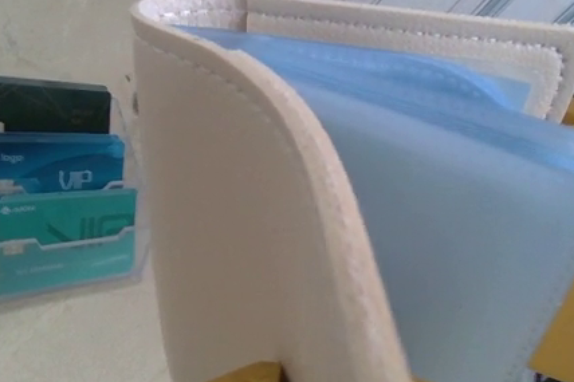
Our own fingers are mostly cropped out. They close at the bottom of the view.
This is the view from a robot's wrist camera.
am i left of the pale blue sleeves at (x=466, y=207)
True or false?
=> true
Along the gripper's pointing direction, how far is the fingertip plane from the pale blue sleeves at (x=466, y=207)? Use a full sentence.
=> The approach depth from the fingertips to the pale blue sleeves at (x=466, y=207) is about 13 mm.
